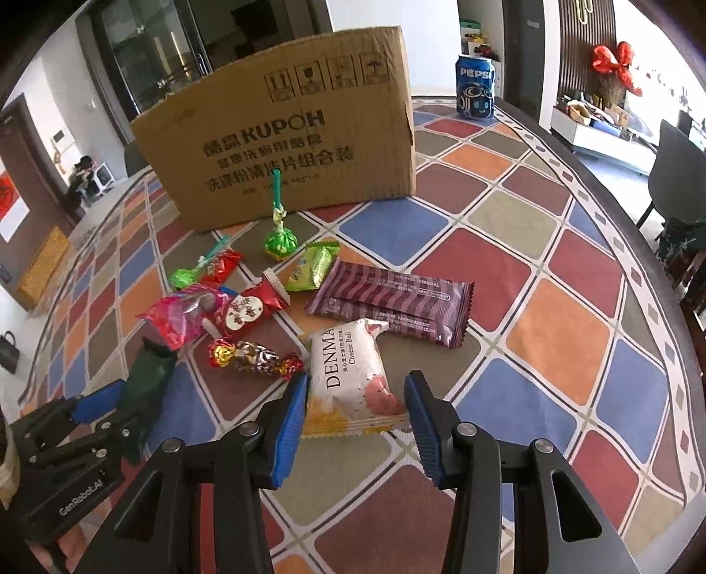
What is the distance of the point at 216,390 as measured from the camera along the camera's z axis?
0.155m

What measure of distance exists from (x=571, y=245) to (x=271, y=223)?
10.61 inches

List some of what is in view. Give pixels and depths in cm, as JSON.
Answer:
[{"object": "white DENMA cheese-ball packet", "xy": [349, 367], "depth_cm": 11.9}, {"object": "Pepsi can", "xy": [475, 86], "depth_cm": 28.0}, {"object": "tall cardboard box", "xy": [287, 141], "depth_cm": 17.4}, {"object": "foil candy", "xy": [254, 358], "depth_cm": 14.3}, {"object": "pink packet", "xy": [185, 314], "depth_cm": 15.2}, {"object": "purple bar", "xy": [393, 305], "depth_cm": 15.8}]

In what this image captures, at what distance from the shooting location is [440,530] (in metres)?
0.091

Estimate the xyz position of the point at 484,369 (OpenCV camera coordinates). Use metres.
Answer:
(0.071, 0.036, 0.136)

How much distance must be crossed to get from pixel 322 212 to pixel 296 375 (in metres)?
0.166

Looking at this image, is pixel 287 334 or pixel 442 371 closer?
pixel 442 371

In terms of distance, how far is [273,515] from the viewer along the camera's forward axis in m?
0.107

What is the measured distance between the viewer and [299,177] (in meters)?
0.205

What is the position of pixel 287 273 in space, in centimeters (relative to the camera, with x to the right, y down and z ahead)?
(-5.2, -2.3, 20.0)

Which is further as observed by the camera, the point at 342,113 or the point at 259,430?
the point at 342,113

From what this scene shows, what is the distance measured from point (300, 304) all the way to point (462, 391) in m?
0.115

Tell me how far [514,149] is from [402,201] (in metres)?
0.200

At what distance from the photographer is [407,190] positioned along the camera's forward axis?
0.708 ft

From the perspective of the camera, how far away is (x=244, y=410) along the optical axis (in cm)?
14.5

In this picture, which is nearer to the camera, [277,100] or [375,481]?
[375,481]

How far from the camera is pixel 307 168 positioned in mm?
196

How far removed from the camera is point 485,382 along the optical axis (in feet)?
0.434
